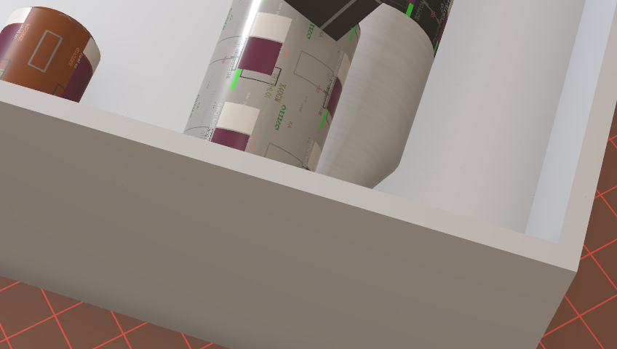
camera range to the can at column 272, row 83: 607 mm.
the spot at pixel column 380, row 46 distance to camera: 699 mm.
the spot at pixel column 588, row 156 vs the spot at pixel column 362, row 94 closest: The spot at pixel column 588, row 156.
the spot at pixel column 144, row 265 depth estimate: 629 mm.
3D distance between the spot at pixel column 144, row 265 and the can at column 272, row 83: 120 mm.
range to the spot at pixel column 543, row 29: 815 mm.
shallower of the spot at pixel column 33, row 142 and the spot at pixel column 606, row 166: The spot at pixel column 33, row 142.
